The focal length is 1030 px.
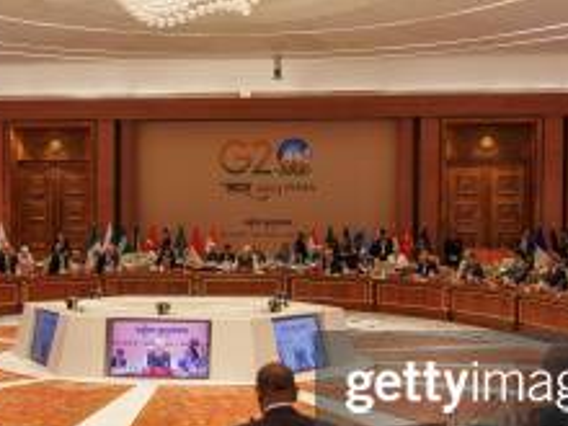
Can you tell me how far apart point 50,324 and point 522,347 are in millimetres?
5790

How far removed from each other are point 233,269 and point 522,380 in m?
11.5

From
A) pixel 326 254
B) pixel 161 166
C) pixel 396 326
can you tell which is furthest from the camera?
pixel 161 166

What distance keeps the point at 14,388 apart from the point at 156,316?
5.45 ft

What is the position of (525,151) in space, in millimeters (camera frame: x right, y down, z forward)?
(4713, -1215, 21113)

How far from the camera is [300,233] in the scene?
21.1m

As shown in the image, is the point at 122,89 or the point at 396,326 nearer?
the point at 396,326

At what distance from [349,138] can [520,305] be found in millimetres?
7728

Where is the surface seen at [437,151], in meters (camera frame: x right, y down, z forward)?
(2.93, -1.19, 20.53)

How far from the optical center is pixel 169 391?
960cm

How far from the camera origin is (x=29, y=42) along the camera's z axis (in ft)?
57.0

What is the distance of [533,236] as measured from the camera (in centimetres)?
1953

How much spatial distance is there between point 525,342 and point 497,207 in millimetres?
7840

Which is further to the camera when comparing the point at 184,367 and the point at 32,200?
the point at 32,200

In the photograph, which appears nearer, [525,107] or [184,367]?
[184,367]

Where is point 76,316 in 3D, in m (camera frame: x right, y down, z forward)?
(-2.13, 1.06, 10.41)

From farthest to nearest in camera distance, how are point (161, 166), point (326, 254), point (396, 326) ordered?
point (161, 166)
point (326, 254)
point (396, 326)

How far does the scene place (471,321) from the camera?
15.3m

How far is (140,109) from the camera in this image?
66.6ft

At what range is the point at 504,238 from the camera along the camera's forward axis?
826 inches

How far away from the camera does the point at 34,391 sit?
9.42 metres

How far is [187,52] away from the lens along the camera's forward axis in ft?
63.4

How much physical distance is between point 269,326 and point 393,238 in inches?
397
